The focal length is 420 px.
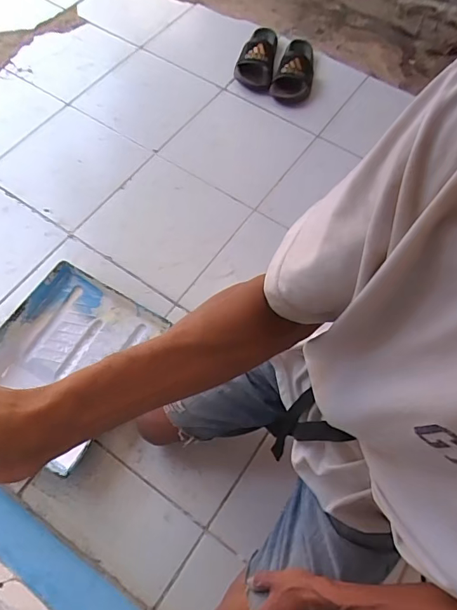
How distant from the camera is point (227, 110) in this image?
1176mm

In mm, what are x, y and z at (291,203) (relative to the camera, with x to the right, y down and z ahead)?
(162, -264, 1099)

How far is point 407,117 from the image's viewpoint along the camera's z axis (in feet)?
0.838

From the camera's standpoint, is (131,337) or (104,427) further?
(131,337)

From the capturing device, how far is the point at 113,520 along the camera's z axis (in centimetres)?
77.5

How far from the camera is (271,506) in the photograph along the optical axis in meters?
0.733

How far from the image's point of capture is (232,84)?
120.9 centimetres

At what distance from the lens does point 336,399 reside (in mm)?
384

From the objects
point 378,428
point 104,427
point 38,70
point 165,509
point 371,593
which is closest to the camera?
point 104,427

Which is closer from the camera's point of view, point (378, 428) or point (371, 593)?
point (378, 428)

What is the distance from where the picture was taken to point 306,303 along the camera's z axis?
0.348 m

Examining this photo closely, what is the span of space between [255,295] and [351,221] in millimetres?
115

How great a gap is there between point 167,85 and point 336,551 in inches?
47.99

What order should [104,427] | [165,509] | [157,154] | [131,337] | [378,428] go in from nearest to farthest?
[104,427] → [378,428] → [165,509] → [131,337] → [157,154]

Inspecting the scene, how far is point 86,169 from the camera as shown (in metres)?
1.180

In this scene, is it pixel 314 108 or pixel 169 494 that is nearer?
pixel 169 494

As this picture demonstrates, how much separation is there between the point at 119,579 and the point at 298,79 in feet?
4.147

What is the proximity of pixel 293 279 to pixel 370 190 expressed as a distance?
3.66 inches

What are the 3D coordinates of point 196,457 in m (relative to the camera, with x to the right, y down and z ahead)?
(-0.062, 0.296, 0.828)

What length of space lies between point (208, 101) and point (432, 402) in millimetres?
1181

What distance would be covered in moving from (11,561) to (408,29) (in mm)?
1689

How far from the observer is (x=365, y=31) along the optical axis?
4.510 ft

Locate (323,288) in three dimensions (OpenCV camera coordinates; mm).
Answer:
(72, -12, 323)
